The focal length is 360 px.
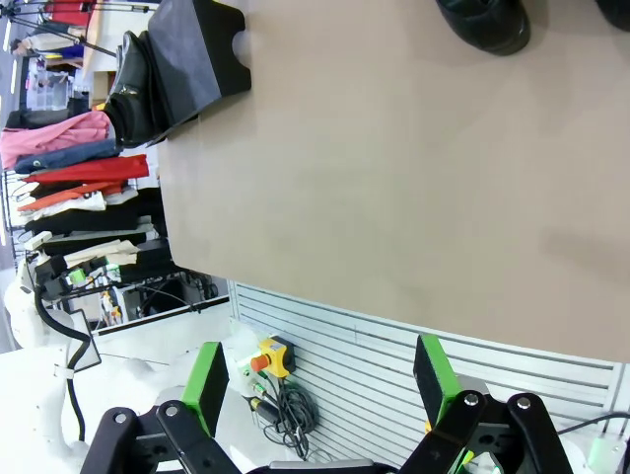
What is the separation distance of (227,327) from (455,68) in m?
1.158

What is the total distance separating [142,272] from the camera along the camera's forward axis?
2761mm

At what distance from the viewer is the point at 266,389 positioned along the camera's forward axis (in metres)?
0.904

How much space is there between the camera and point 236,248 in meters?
0.701

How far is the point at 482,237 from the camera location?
1.077ft

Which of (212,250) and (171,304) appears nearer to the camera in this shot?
(212,250)

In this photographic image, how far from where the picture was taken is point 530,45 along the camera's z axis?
9.81 inches

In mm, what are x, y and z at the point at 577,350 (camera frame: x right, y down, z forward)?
(251, 107, 265)

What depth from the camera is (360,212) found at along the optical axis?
1.457ft

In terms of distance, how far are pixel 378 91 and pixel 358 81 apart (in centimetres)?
3.3

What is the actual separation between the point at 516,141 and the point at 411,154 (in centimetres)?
11.9

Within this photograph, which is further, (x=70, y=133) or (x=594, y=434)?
(x=70, y=133)

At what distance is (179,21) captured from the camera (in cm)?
52.8

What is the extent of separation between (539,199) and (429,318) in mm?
185

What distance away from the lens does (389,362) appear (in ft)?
2.070

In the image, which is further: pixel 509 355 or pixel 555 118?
pixel 509 355

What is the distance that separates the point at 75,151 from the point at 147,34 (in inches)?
53.94

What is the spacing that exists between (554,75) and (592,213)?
0.408 feet

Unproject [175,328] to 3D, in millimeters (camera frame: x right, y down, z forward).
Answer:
(-482, 315, 1151)

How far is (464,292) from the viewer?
354 millimetres

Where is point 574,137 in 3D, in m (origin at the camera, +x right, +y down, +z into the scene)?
(0.222, -0.086, 0.242)

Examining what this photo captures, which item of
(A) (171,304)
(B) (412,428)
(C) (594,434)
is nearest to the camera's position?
(C) (594,434)

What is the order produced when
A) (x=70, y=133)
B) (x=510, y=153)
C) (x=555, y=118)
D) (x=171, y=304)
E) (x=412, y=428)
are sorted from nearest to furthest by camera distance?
(x=555, y=118) < (x=510, y=153) < (x=412, y=428) < (x=70, y=133) < (x=171, y=304)
